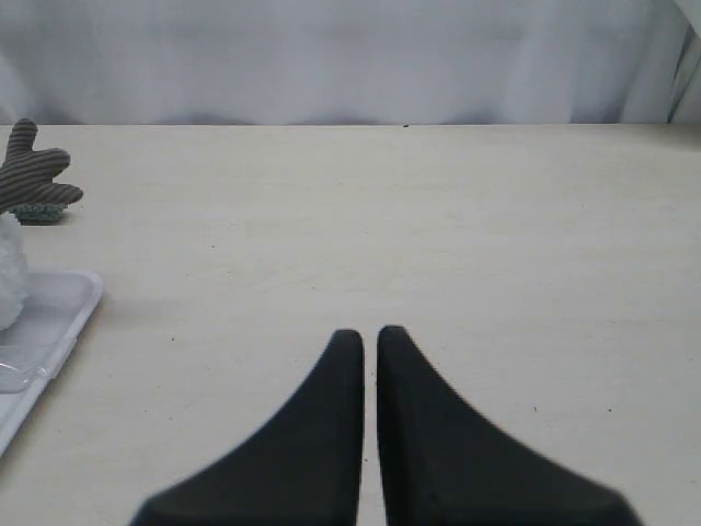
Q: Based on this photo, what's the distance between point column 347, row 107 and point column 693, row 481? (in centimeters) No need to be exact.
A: Approximately 55 cm.
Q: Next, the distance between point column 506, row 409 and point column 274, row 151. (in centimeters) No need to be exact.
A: Approximately 42 cm.
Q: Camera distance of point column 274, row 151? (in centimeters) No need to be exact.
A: Approximately 64 cm.
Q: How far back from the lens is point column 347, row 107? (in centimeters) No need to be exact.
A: Approximately 71 cm.
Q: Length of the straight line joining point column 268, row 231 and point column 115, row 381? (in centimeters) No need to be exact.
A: Approximately 19 cm.
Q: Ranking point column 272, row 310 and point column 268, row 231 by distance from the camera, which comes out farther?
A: Point column 268, row 231.
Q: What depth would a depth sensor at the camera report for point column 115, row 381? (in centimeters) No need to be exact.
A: Approximately 35 cm.
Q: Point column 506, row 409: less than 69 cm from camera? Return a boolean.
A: True
